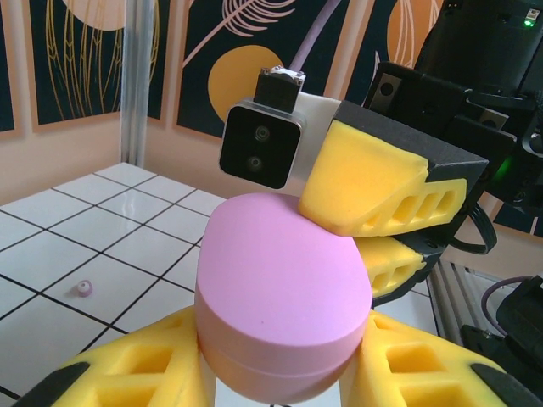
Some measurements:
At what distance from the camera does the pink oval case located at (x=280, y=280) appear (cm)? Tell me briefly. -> It's roughly 7.4 centimetres from the lens.
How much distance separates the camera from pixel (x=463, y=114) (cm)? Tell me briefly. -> It's about 14.1 centimetres away.
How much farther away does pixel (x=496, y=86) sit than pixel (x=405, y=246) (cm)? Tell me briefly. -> Depth difference is 4.3 centimetres.
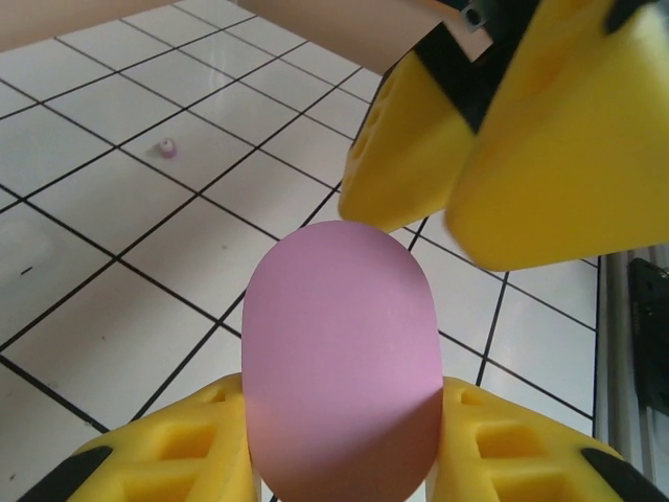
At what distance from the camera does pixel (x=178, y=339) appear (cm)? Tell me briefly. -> It's roughly 29.9 centimetres from the lens.
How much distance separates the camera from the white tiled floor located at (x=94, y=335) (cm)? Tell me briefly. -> It's about 28.6 centimetres away.
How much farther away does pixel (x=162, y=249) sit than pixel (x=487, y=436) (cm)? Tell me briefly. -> Depth difference is 27.5 centimetres.
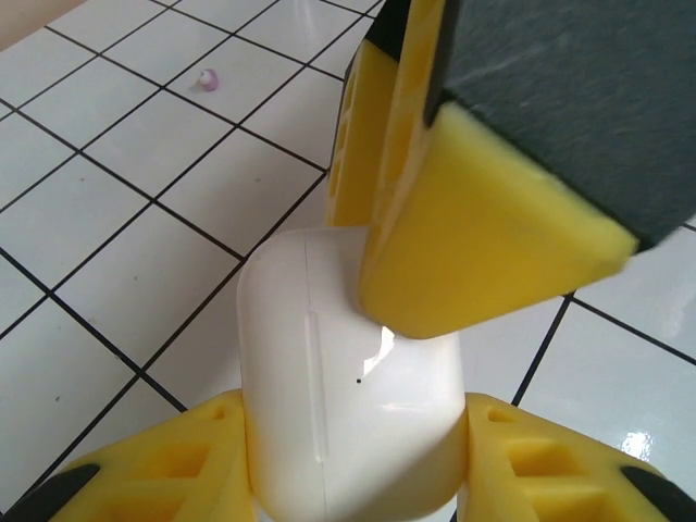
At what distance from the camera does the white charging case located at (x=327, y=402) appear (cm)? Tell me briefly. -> It's roughly 7.6 centimetres from the lens.
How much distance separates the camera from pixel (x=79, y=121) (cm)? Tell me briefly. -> It's about 39.6 centimetres away.
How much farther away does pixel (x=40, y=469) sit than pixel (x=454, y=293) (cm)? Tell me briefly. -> Depth difference is 18.3 centimetres.
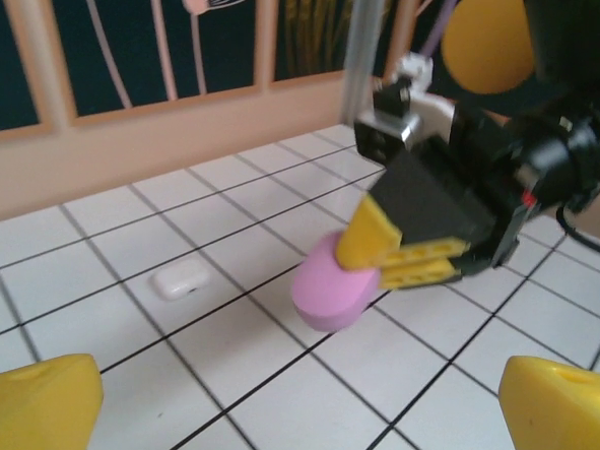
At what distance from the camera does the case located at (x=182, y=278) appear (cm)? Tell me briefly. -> It's roughly 43.1 centimetres from the lens.
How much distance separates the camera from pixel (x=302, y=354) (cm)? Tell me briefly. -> It's about 38.9 centimetres away.
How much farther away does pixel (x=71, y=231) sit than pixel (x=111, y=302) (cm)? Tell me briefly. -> Depth difference is 8.9 centimetres.
